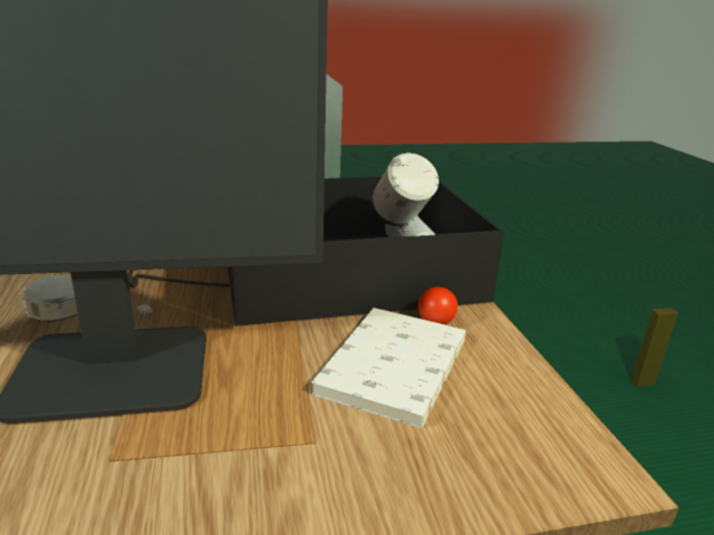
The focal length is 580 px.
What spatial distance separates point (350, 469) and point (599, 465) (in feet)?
0.853

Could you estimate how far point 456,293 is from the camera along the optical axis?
0.896 meters

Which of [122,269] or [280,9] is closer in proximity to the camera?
[280,9]

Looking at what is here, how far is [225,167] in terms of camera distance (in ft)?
2.057

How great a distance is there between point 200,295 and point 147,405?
0.275 m

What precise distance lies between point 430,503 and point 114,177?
1.501ft

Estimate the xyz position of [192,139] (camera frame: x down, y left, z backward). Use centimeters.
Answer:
(-13.3, 17.2, -60.8)

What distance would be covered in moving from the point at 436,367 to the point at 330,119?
1408mm

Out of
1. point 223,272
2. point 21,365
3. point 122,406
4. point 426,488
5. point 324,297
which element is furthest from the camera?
point 223,272

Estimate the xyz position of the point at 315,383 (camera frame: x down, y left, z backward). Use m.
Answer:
(0.137, 0.049, -0.685)

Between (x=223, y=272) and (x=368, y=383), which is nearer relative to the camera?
(x=368, y=383)

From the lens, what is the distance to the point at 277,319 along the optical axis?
0.835 m

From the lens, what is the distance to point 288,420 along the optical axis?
0.648 m

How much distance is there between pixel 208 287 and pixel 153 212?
30.7cm

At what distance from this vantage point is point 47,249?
63.1 cm

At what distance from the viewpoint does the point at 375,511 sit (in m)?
0.542

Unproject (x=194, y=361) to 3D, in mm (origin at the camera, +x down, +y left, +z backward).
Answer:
(117, 202, -725)

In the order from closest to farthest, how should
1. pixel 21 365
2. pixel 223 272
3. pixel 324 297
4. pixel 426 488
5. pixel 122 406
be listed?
pixel 426 488 < pixel 122 406 < pixel 21 365 < pixel 324 297 < pixel 223 272

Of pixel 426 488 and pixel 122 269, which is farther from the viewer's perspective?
pixel 122 269

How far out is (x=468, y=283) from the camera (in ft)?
2.931

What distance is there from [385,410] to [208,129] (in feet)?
1.191

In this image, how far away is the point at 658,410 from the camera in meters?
2.088

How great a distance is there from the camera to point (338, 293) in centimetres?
84.3
